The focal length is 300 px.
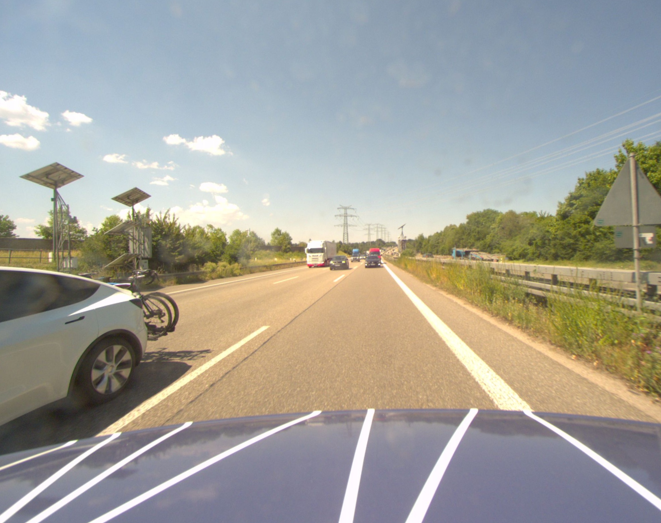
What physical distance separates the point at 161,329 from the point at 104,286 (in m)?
1.26

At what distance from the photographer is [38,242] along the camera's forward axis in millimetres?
46290

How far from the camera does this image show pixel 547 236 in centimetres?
4155

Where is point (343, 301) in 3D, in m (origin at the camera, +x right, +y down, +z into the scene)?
(0.59, 1.46, 11.09)

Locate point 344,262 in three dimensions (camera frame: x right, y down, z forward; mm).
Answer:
(1786, 40, 33248)

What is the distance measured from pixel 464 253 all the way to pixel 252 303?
52.1 m

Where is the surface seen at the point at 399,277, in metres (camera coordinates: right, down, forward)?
(4.86, 1.09, 20.22)

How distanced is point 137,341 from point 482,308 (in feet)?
24.7

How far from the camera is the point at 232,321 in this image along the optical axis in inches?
343

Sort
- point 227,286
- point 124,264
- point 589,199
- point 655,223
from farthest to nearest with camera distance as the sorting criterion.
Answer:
point 589,199
point 124,264
point 227,286
point 655,223

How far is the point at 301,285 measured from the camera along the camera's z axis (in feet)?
58.5

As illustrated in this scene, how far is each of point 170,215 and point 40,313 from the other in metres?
29.2

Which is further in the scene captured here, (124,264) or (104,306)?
(124,264)

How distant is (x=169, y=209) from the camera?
28506 millimetres

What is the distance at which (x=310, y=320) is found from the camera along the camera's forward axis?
8.14 m

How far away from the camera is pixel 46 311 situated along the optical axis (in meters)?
3.45

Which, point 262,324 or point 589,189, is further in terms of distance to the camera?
point 589,189

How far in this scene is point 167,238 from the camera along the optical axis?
28.6 metres

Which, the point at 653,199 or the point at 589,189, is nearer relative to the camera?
the point at 653,199

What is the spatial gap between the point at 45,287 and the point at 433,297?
1015 cm

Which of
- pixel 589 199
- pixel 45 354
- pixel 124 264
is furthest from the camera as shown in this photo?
pixel 589 199

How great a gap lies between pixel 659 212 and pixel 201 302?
1364 centimetres

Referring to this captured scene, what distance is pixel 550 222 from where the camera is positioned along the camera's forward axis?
4263 cm
